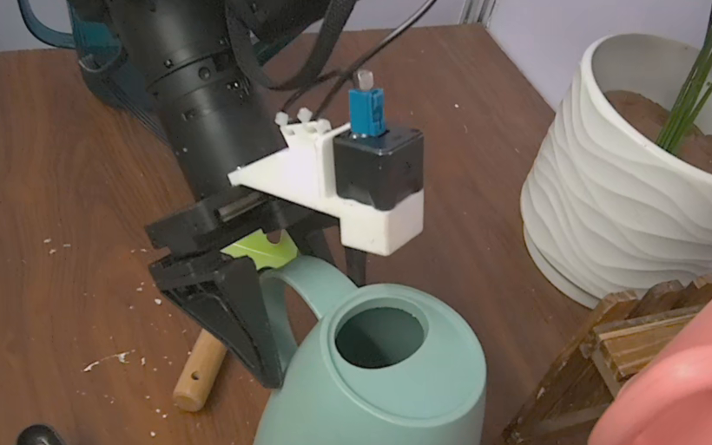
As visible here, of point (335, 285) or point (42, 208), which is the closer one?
point (335, 285)

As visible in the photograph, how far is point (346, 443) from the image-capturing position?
25.5 centimetres

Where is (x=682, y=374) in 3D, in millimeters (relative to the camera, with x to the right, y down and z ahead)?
(122, 54, 211)

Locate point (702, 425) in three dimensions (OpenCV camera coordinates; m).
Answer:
(0.147, 0.081, 0.235)

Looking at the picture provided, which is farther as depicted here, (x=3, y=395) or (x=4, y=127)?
(x=4, y=127)

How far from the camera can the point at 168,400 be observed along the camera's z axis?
414 millimetres

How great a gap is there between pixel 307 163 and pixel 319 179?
0.013 meters

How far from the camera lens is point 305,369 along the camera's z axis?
0.912ft

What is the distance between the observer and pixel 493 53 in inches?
33.03

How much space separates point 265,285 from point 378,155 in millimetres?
107

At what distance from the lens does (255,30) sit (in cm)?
29.4

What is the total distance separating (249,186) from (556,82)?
0.634 m

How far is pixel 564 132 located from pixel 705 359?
341 mm

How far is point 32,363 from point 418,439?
0.310 meters

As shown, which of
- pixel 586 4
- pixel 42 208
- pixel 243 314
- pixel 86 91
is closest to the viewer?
pixel 243 314

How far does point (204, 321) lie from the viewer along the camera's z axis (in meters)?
0.313

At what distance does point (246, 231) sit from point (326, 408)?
9.6cm

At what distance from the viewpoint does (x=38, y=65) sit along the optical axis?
2.077 ft

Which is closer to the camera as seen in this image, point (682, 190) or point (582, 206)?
point (682, 190)

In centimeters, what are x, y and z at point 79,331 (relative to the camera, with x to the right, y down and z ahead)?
(-20.8, 7.9, 43.8)

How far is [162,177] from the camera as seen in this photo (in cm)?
56.1

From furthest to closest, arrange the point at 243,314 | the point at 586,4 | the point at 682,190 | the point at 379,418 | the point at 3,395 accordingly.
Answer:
the point at 586,4 > the point at 682,190 > the point at 3,395 > the point at 243,314 > the point at 379,418

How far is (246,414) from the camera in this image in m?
0.418
